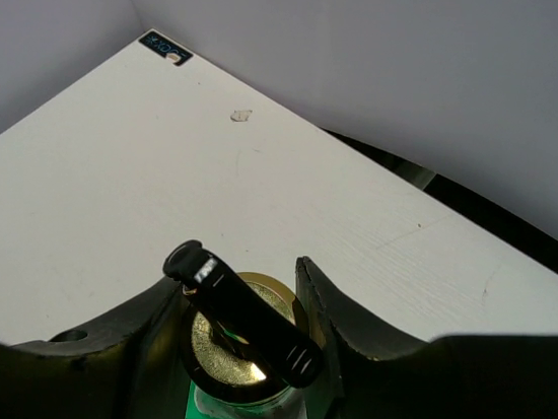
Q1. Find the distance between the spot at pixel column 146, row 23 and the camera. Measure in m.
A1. 0.697 meters.

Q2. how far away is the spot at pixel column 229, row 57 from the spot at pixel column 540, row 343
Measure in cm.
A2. 62.9 centimeters.

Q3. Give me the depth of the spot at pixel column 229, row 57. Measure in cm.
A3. 60.7 centimeters.

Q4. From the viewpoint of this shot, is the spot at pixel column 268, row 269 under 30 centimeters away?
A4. No.

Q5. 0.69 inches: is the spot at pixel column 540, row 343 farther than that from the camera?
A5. Yes.

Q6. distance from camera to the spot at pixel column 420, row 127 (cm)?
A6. 48.0 centimeters.

